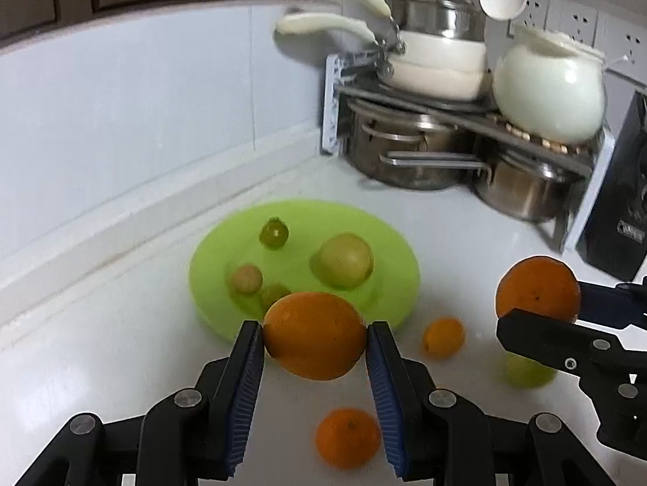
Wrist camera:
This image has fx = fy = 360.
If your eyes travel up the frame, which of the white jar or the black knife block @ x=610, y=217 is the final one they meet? the white jar
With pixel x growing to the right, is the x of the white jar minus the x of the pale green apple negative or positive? positive
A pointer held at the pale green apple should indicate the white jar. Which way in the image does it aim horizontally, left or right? right
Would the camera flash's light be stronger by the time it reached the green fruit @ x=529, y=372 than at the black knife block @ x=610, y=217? yes
